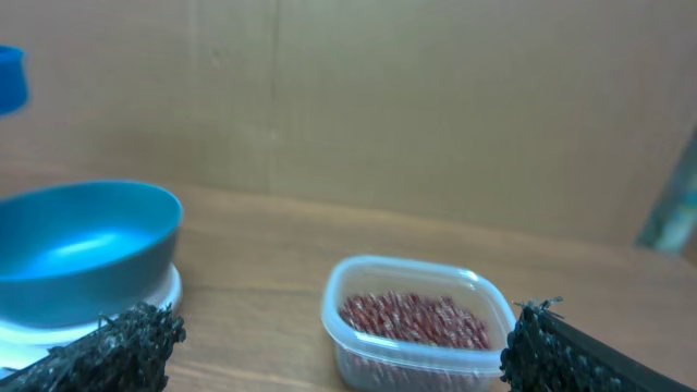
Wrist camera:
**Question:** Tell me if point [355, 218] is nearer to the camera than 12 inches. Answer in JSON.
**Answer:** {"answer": false}

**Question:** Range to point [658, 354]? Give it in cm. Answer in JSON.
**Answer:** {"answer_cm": 37.4}

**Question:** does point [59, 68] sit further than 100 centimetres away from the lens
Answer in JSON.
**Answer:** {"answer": false}

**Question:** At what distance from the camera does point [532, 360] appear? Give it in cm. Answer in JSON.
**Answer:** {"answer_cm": 8.6}

